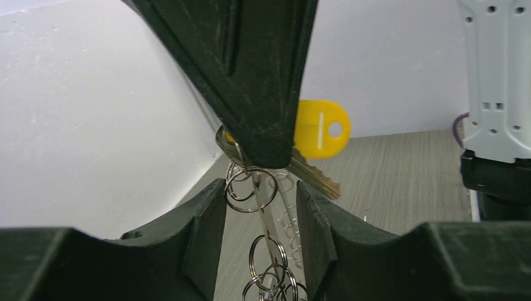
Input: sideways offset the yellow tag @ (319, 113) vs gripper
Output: Maybe 2.2 centimetres to the right.
